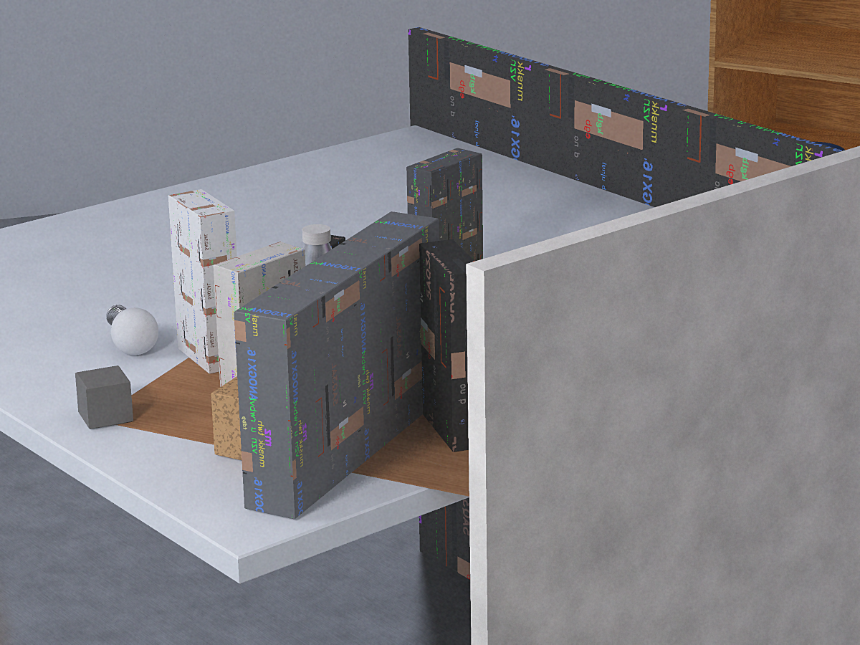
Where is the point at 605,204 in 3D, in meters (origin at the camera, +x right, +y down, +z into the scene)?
(0.229, -0.154, 2.943)

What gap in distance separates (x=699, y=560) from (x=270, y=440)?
1.428 ft

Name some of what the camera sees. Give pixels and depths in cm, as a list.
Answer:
- box (330,365): 212.3 cm
- cube (104,397): 229.8 cm

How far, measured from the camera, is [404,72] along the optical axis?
5245mm

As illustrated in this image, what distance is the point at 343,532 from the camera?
6.941 feet

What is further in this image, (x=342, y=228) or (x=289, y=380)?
(x=342, y=228)

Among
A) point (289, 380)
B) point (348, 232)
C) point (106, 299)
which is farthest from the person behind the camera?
point (348, 232)

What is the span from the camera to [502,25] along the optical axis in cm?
527.0

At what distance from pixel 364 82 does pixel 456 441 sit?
3.07 m

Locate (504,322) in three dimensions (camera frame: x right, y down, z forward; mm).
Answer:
(55, 0, 1658)

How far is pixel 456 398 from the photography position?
221.7 cm

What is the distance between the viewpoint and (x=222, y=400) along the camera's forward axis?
2214mm

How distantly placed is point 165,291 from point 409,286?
519 millimetres

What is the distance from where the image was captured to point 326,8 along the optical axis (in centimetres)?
513.9

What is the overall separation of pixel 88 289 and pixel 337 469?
63.4cm

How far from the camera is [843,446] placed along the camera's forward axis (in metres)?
1.96

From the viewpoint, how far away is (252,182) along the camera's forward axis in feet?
10.03

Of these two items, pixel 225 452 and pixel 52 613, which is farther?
pixel 52 613
